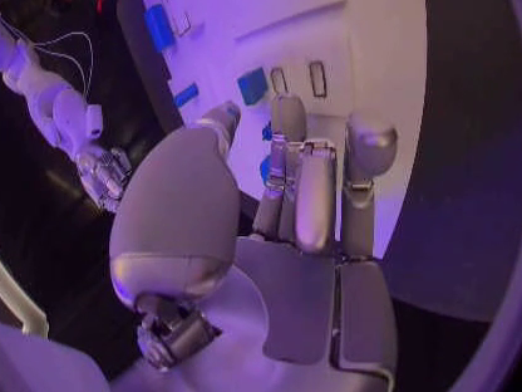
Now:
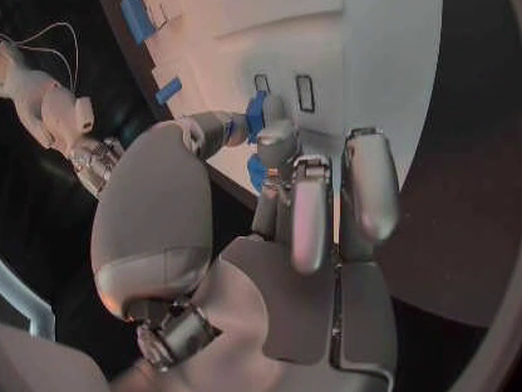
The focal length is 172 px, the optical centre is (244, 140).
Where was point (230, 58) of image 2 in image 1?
[248, 57]
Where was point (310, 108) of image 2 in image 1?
[323, 93]
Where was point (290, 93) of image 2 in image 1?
[304, 82]
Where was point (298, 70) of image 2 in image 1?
[311, 58]
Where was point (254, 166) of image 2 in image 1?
[267, 166]
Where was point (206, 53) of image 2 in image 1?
[225, 56]
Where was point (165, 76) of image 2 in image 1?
[181, 83]
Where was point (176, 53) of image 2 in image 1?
[195, 60]
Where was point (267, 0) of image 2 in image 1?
[284, 0]
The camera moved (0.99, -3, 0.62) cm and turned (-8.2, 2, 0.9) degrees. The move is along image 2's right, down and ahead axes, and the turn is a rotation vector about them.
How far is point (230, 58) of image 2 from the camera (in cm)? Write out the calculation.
Match in image 1: (248, 57)
Lens distortion: too large to triangulate
Depth ≈ 14.7 cm
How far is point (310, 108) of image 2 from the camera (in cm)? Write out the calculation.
Match in image 1: (323, 93)
Lens distortion: too large to triangulate
Depth ≈ 11.5 cm
